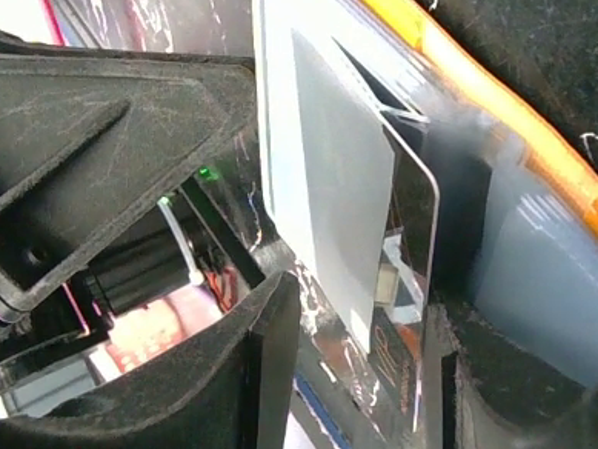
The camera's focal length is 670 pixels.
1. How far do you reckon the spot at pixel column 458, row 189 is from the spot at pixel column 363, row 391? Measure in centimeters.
16.1 cm
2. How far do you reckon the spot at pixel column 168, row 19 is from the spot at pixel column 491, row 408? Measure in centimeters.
23.5 cm
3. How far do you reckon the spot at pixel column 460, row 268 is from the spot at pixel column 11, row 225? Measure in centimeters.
12.0 cm
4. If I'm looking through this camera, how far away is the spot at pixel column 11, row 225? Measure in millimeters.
182 mm
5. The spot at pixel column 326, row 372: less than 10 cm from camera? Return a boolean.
false
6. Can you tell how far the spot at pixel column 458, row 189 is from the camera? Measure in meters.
0.109 m
